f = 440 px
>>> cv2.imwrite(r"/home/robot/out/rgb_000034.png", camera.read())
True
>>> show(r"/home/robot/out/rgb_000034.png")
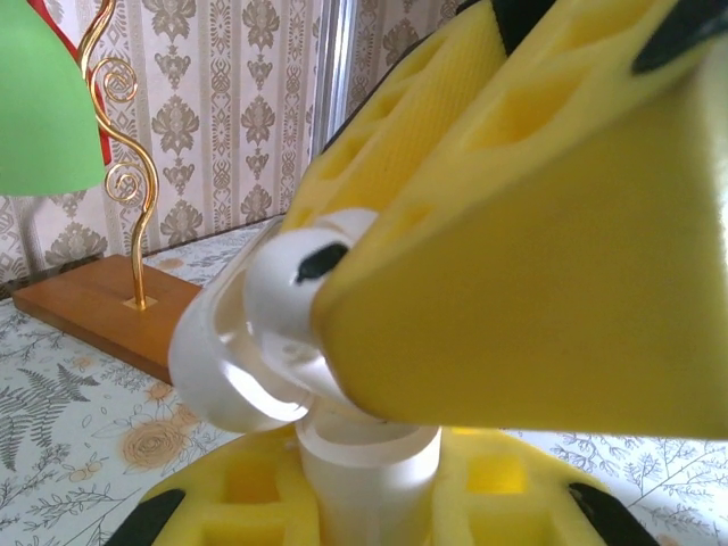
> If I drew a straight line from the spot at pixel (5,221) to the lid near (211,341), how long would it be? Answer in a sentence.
The 3D distance between the spot at pixel (5,221) and the lid near (211,341) comes to 53.0 cm.
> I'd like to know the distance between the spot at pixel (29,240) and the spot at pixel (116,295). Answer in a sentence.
Measured in 3D, the distance from the spot at pixel (29,240) to the spot at pixel (116,295) is 11.8 cm.
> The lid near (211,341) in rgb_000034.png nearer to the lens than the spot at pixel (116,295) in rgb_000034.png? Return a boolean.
True
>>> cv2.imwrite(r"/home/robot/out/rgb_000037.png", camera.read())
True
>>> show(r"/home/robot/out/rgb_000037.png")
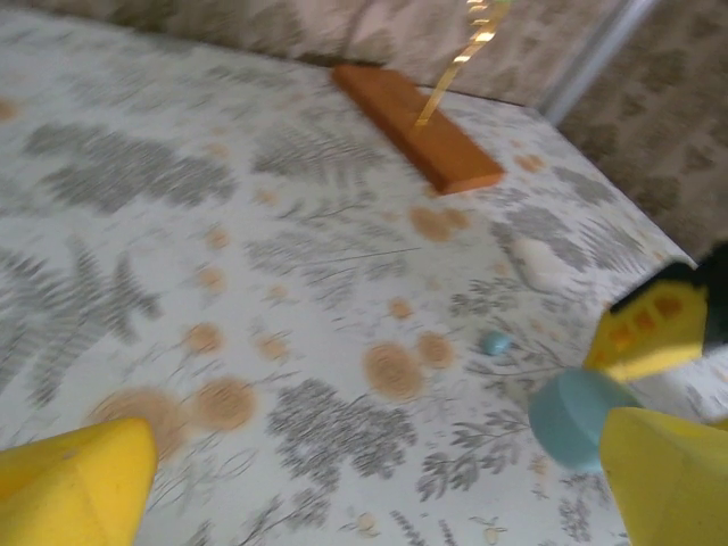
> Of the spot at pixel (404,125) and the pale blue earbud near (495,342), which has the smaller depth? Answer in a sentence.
In the comparison between the spot at pixel (404,125) and the pale blue earbud near (495,342), the closer to the camera is the pale blue earbud near (495,342).
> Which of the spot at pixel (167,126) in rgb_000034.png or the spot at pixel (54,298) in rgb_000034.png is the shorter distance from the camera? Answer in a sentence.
Between the spot at pixel (167,126) in rgb_000034.png and the spot at pixel (54,298) in rgb_000034.png, the one more in the foreground is the spot at pixel (54,298) in rgb_000034.png.
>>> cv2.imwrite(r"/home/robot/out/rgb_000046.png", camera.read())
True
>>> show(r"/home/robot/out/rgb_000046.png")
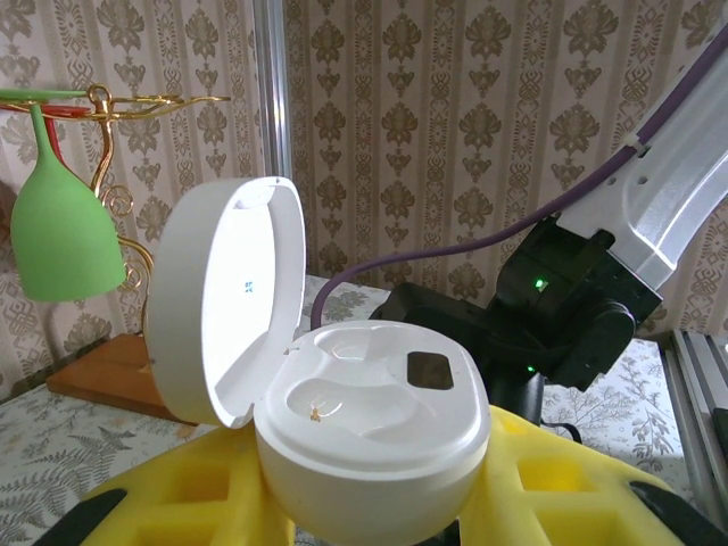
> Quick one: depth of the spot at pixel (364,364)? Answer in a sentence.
Seen from the camera, the spot at pixel (364,364) lies at a depth of 8.3 cm.
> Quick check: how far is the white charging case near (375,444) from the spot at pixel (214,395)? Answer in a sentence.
distance from the white charging case near (375,444) to the spot at pixel (214,395) is roughly 2.4 cm
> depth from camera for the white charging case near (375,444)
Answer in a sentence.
The depth of the white charging case near (375,444) is 6.3 cm.
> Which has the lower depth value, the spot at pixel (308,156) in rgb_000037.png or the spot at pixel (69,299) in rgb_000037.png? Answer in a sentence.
Between the spot at pixel (308,156) in rgb_000037.png and the spot at pixel (69,299) in rgb_000037.png, the one closer to the camera is the spot at pixel (69,299) in rgb_000037.png.
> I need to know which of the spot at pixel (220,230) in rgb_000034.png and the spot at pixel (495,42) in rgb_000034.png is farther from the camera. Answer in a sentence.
For the spot at pixel (220,230) in rgb_000034.png versus the spot at pixel (495,42) in rgb_000034.png, the deeper object is the spot at pixel (220,230) in rgb_000034.png.
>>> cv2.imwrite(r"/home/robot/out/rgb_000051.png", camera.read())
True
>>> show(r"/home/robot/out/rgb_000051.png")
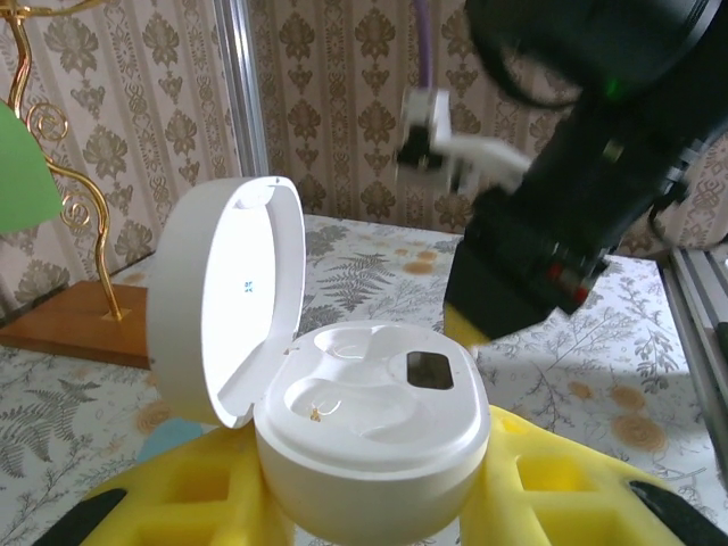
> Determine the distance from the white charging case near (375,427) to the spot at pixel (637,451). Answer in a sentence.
distance from the white charging case near (375,427) to the spot at pixel (637,451) is roughly 36.1 cm
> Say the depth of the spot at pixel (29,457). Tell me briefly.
The spot at pixel (29,457) sits 35.0 cm from the camera.
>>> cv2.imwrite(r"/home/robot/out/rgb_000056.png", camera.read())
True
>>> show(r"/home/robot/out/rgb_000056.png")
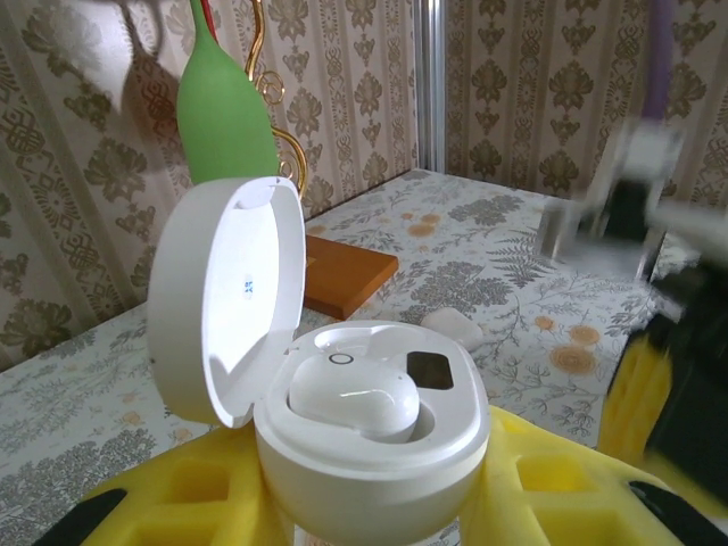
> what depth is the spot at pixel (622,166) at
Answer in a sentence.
The spot at pixel (622,166) has a depth from the camera of 15.0 cm.
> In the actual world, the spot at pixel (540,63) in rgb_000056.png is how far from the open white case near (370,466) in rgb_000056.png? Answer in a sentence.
The Euclidean distance from the spot at pixel (540,63) in rgb_000056.png to the open white case near (370,466) in rgb_000056.png measures 77.8 cm.
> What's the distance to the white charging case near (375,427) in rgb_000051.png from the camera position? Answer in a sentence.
Judging by eye, the white charging case near (375,427) in rgb_000051.png is 6.7 cm from the camera.
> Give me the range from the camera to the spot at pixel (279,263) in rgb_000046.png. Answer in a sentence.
The spot at pixel (279,263) in rgb_000046.png has a depth from the camera of 10.4 cm.
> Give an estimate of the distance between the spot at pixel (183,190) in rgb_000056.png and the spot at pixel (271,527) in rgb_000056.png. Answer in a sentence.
Taking depth into account, the spot at pixel (183,190) in rgb_000056.png and the spot at pixel (271,527) in rgb_000056.png are 57.1 cm apart.
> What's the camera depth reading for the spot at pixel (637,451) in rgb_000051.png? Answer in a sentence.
In camera coordinates, the spot at pixel (637,451) in rgb_000051.png has a depth of 33.9 cm.
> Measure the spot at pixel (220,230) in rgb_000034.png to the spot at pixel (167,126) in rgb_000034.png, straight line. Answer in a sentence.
The segment joining the spot at pixel (220,230) in rgb_000034.png and the spot at pixel (167,126) in rgb_000034.png has a length of 17.8 cm.
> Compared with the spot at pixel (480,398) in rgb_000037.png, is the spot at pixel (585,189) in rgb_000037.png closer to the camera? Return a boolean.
False
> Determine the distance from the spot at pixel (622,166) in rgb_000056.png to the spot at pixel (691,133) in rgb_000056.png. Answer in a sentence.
The spot at pixel (691,133) in rgb_000056.png lies at a distance from the spot at pixel (622,166) in rgb_000056.png of about 59.2 cm.
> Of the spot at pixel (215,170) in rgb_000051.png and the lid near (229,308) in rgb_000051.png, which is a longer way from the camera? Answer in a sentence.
Comparing the spot at pixel (215,170) in rgb_000051.png with the lid near (229,308) in rgb_000051.png, the object at greater depth is the spot at pixel (215,170) in rgb_000051.png.
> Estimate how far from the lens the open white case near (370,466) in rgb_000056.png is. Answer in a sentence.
In camera coordinates, the open white case near (370,466) in rgb_000056.png has a depth of 5.8 cm.
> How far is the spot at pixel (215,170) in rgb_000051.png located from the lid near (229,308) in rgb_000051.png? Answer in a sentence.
The segment joining the spot at pixel (215,170) in rgb_000051.png and the lid near (229,308) in rgb_000051.png has a length of 78.8 cm.
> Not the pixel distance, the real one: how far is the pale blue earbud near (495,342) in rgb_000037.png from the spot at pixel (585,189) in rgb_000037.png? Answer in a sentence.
The straight-line distance between the pale blue earbud near (495,342) in rgb_000037.png and the spot at pixel (585,189) in rgb_000037.png is 43.8 cm.
